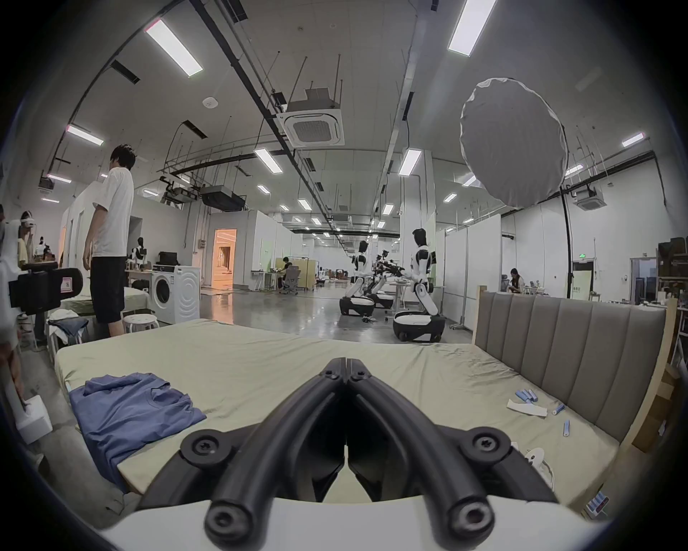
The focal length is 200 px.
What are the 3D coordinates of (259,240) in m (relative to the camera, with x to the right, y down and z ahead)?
(-3.268, -1.360, 7.439)

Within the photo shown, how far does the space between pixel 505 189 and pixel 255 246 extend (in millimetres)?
7701

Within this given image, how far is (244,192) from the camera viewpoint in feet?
24.164

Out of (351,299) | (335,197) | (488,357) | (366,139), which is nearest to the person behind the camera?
(488,357)

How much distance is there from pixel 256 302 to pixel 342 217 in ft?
18.083

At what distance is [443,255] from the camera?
431.2 centimetres

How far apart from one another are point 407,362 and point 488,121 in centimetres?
150.6

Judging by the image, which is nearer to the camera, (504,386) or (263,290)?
(504,386)

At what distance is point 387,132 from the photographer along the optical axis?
512.1cm

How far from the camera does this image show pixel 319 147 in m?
6.183

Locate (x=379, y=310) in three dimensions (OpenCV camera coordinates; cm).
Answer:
(89.2, 88.3, 506.7)

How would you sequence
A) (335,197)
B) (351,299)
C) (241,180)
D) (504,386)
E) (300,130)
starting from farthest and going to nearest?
1. (335,197)
2. (241,180)
3. (351,299)
4. (300,130)
5. (504,386)

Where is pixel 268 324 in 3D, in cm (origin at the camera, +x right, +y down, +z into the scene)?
(-128.9, 83.3, 329.2)

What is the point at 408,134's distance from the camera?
16.415ft

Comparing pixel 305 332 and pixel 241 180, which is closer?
pixel 305 332

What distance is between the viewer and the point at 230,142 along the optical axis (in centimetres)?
538.5

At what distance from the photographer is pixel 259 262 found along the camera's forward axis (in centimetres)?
749.7

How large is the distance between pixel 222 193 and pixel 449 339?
7.504 m

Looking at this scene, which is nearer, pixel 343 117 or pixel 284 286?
pixel 343 117

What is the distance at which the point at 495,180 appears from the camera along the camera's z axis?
3.368 feet

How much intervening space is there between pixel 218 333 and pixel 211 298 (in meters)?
5.122

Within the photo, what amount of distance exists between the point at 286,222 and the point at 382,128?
5.604m

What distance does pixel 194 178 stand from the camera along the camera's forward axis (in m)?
5.900
